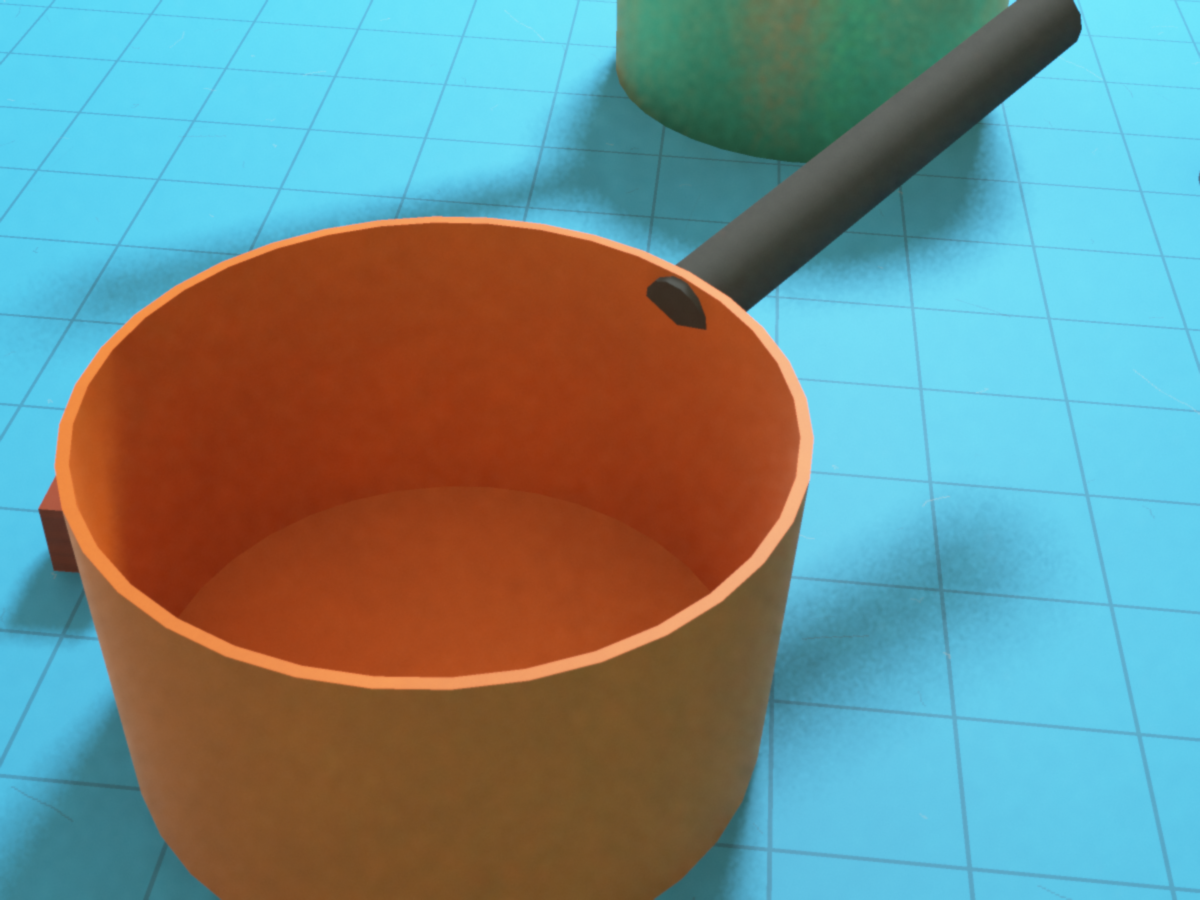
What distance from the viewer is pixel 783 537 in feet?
1.11

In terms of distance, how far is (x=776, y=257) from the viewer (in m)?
0.42

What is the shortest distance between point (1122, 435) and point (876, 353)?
0.09m

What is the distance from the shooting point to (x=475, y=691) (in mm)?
304

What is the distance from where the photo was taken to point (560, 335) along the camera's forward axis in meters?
0.45

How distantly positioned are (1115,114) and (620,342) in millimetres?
356

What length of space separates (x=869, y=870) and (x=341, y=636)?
0.500 ft

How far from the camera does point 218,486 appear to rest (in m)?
0.44

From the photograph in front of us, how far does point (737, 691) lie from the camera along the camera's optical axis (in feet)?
1.17

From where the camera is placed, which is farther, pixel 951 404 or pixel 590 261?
pixel 951 404

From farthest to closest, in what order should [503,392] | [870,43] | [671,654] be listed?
[870,43], [503,392], [671,654]

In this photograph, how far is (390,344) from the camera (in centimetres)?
45.1

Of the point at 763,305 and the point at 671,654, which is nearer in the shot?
the point at 671,654

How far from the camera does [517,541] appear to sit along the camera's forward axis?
0.47m

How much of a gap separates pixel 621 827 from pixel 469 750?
0.05 m

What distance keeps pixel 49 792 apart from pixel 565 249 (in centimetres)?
19.1

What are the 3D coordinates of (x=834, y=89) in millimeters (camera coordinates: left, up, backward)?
(-92, 142, -632)

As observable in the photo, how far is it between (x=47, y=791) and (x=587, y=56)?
437 millimetres

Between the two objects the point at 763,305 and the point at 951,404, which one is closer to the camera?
the point at 951,404

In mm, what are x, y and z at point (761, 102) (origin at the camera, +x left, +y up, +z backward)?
(-64, 138, -641)

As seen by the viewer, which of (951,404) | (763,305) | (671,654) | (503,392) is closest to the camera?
(671,654)

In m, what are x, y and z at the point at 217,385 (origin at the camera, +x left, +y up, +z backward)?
(0.101, 0.017, -0.425)

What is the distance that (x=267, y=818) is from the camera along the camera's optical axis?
0.34m
